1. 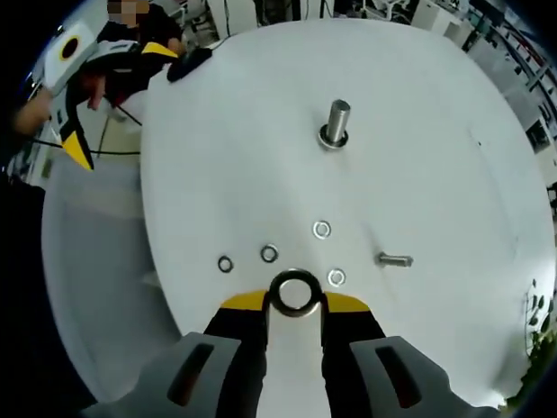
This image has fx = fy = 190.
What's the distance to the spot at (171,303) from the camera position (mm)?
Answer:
about 194 millimeters
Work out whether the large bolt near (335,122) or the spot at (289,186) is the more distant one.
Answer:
the spot at (289,186)
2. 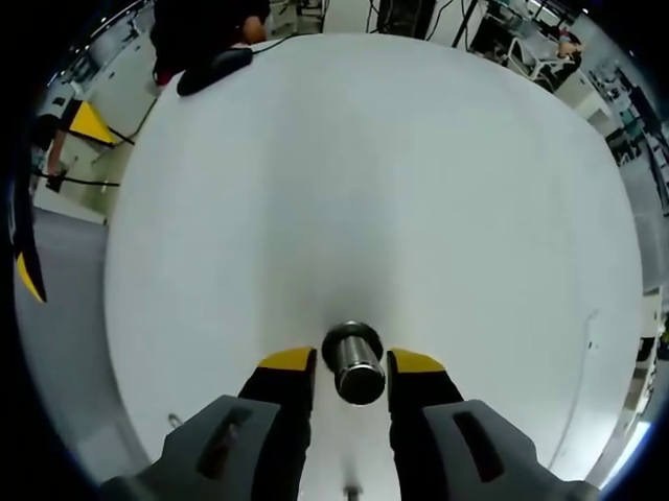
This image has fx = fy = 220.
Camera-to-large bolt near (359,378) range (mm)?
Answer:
about 71 millimeters
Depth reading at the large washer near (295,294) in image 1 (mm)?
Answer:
about 184 millimeters
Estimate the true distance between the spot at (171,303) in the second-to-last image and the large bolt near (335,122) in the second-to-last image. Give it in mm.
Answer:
about 282 millimeters
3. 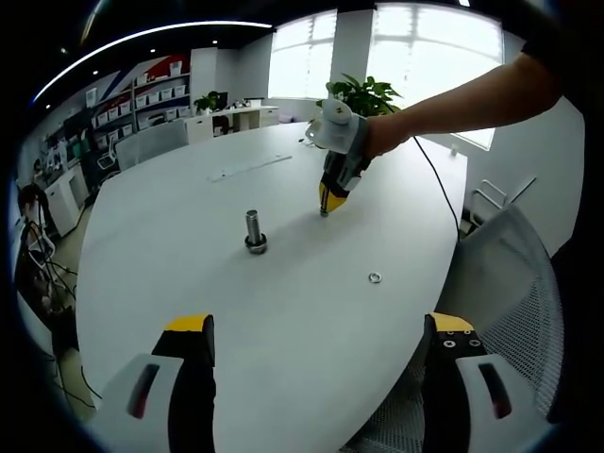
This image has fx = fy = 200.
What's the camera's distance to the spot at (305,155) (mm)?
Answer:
about 690 millimeters
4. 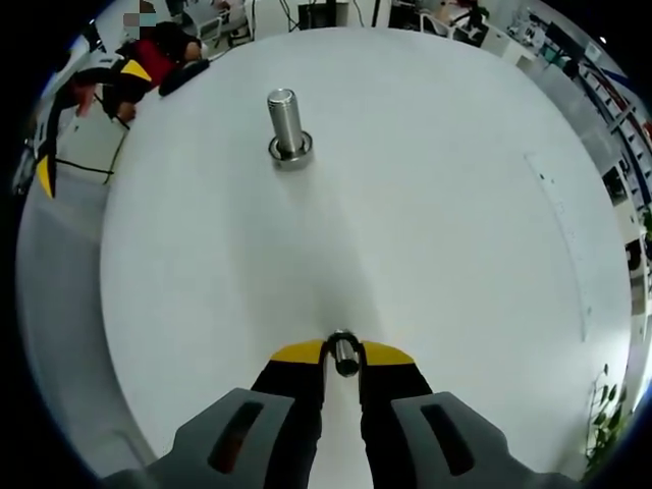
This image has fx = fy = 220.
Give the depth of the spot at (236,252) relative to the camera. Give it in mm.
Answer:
about 149 millimeters
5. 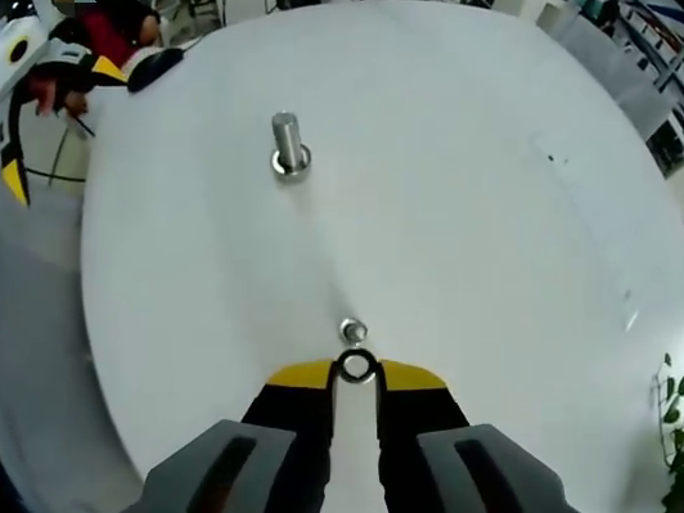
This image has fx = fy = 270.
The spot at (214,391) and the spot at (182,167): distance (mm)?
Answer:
about 217 millimeters
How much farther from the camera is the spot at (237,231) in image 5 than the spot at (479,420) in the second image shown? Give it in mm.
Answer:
177 millimeters
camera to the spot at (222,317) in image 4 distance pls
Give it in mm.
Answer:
about 135 millimeters
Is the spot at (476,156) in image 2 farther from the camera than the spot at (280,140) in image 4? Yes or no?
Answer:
yes
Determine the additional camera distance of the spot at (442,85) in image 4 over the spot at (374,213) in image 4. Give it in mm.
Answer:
about 62 millimeters
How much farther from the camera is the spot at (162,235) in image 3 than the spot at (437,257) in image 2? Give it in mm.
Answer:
160 millimeters
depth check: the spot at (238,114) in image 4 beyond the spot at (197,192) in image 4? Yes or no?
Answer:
yes
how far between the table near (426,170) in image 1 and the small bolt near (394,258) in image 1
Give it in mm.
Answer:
about 143 millimeters
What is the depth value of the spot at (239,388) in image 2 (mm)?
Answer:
about 126 millimeters
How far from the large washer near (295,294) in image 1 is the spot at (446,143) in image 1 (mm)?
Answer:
about 317 millimeters
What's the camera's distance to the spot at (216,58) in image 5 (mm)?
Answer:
about 302 millimeters
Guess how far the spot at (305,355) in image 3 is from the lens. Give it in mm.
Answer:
about 183 millimeters
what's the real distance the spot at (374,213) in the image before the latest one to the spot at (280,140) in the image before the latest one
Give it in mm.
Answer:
about 90 millimeters
